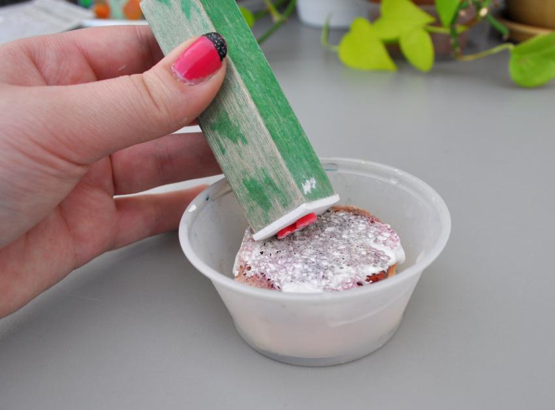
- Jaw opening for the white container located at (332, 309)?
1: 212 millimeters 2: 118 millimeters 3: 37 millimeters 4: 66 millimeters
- 4: 66 millimeters
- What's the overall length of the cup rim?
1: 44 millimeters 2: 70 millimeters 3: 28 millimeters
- 2: 70 millimeters
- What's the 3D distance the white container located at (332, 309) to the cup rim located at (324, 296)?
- 7 millimeters.
